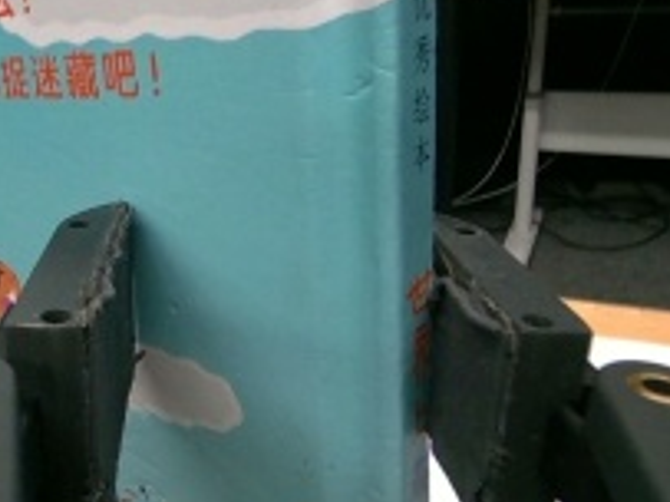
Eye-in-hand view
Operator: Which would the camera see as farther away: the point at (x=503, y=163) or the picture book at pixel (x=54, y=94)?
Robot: The point at (x=503, y=163)
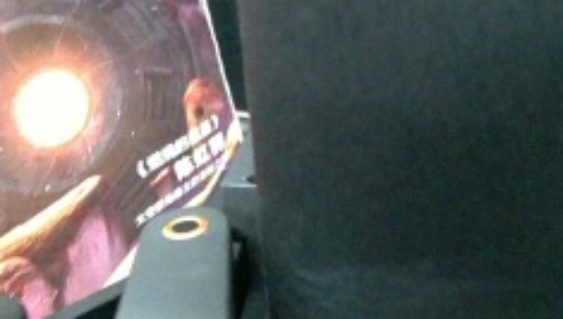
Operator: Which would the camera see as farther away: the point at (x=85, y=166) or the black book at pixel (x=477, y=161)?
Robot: The point at (x=85, y=166)
